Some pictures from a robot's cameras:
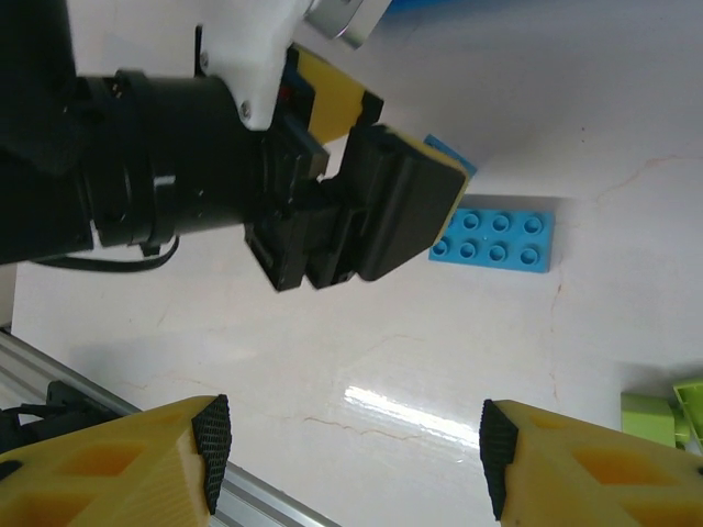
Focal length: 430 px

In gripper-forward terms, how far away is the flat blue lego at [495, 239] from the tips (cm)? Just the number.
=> 14.6
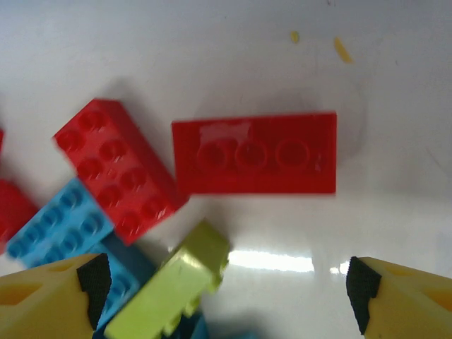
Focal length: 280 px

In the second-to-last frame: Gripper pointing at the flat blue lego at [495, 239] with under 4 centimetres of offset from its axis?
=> No.
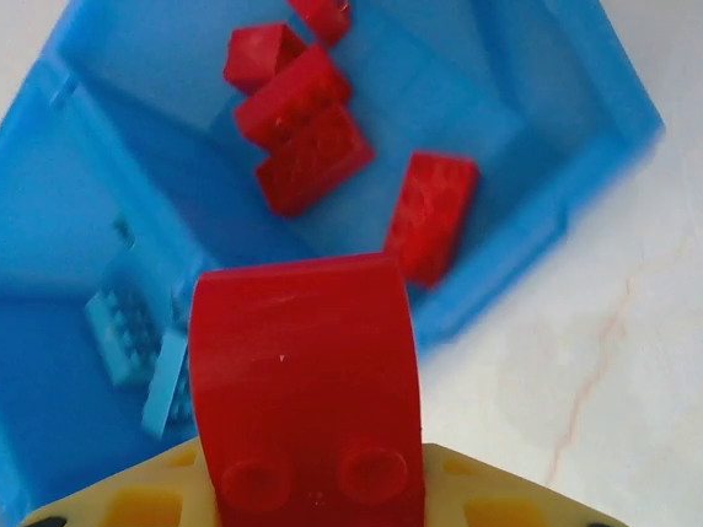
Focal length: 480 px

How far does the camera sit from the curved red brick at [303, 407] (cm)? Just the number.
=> 6.5
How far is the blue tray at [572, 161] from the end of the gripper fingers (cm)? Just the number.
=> 14.9
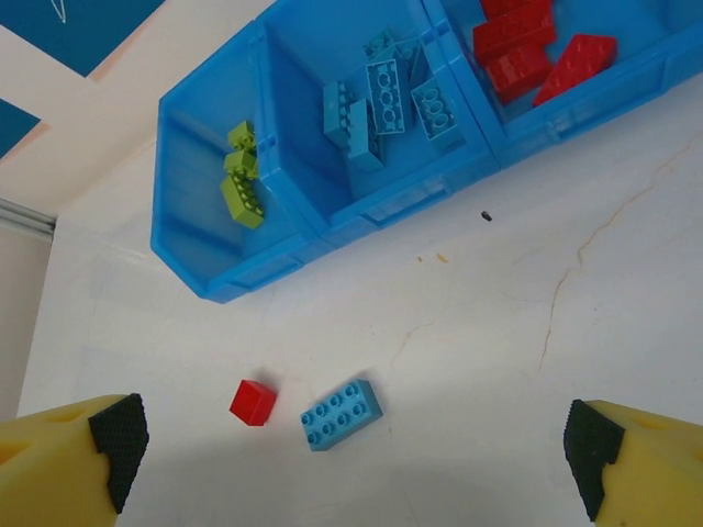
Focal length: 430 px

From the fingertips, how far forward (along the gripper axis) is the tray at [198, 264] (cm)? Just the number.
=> 31.5
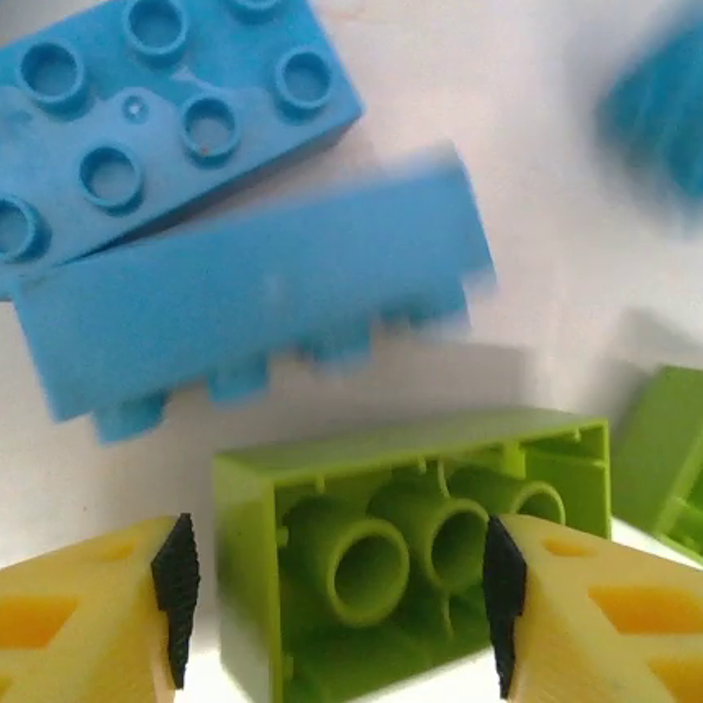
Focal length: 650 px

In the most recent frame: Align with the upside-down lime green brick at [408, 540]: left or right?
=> right
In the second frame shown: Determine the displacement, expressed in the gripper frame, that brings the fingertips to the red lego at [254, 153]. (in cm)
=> 1.0 right; 2.9 up; 3.2 forward
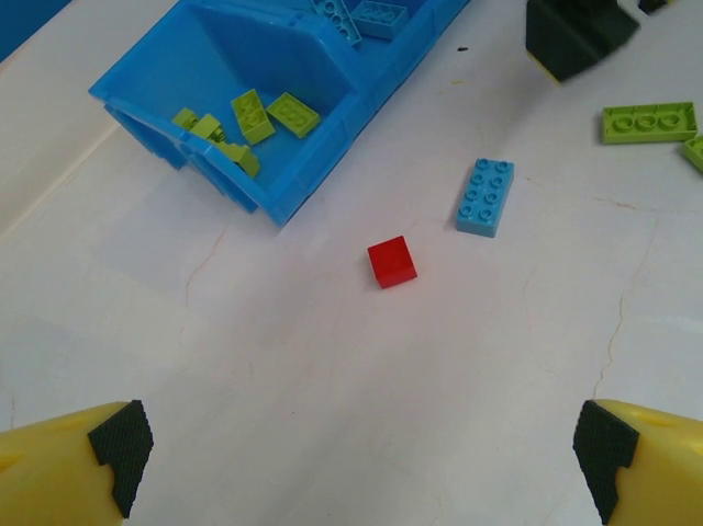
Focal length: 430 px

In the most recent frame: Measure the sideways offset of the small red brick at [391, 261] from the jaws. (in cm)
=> 2.8 right
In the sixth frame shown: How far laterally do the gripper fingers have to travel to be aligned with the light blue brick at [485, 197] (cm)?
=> 10.5 right
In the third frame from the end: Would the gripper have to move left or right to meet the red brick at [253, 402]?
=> left
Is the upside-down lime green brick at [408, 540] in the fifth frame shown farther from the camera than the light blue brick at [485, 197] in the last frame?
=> No.
